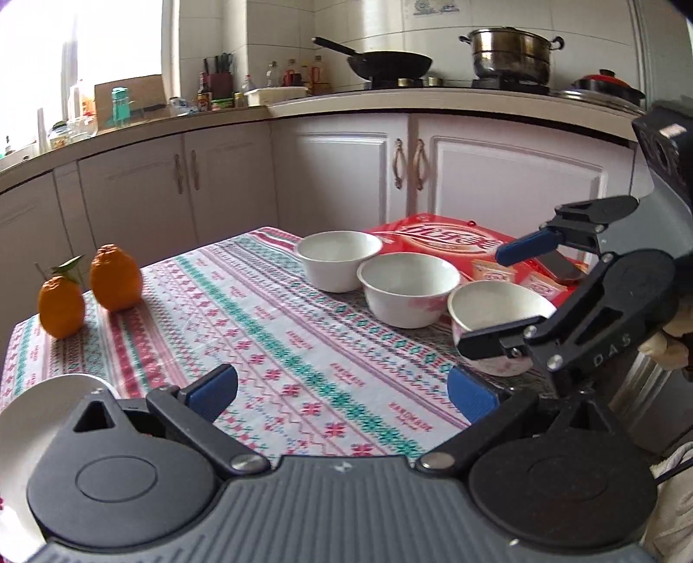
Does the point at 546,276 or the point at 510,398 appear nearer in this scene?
the point at 510,398

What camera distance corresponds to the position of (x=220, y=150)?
1.036 metres

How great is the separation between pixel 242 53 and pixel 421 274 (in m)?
1.458

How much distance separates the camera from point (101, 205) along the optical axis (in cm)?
78.2

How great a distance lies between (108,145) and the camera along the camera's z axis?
2.332 ft

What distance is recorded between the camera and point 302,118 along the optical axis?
102.3 centimetres

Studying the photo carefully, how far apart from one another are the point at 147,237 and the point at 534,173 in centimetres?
116.2

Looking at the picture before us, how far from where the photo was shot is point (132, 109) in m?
1.009

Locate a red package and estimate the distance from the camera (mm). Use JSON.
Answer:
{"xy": [455, 242], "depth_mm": 586}

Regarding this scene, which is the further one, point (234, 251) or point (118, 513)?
point (234, 251)

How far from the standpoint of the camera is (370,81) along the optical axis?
95.0 cm

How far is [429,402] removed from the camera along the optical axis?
0.248 meters

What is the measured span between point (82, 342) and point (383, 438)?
14.86 inches

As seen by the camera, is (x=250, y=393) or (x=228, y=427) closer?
(x=228, y=427)

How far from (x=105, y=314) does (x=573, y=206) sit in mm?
556

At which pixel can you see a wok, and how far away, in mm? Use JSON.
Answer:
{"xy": [385, 62], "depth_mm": 871}

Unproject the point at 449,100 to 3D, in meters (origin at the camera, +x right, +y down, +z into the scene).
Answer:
(0.248, -0.445, 0.631)

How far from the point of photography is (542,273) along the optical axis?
0.481 m

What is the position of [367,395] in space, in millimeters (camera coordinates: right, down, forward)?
(21, 87, 259)
